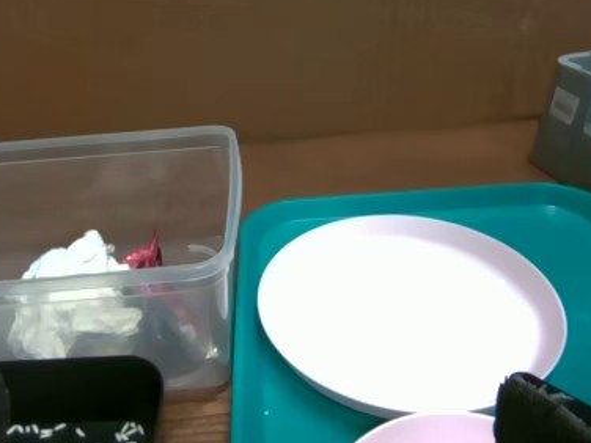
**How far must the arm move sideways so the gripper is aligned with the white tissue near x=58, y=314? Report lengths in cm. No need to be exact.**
The left/right displacement of the white tissue near x=58, y=314 relative to the tool tip is 10 cm left.

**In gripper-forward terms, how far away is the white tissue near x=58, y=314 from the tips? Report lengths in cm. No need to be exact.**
Looking down the gripper's axis, the fingertips are behind the white tissue near x=58, y=314 by 13 cm.

